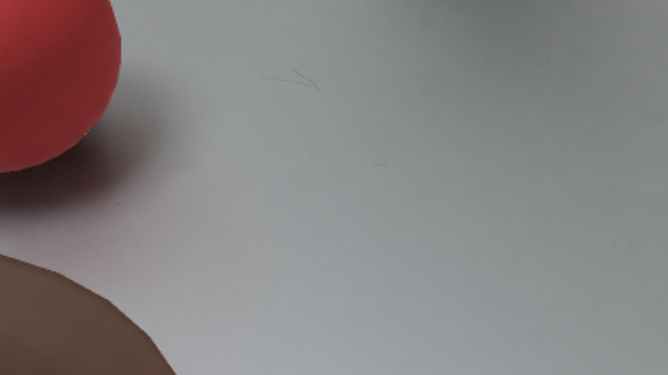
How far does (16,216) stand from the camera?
0.535 m

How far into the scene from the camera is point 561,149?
51.7 centimetres

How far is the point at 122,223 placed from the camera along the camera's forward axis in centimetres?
52.5

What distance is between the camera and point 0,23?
510mm

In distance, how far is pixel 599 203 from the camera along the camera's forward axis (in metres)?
0.496

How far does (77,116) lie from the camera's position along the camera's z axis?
1.735 feet

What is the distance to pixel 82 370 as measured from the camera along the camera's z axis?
0.454 metres
